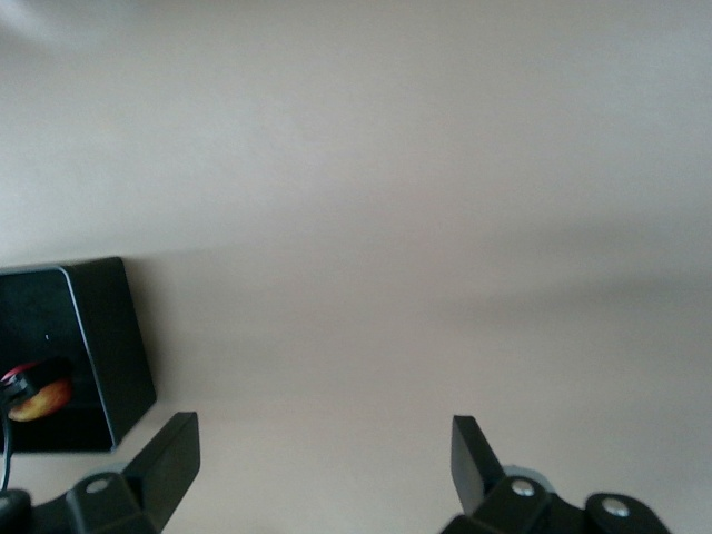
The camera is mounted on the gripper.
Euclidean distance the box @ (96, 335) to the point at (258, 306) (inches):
7.6
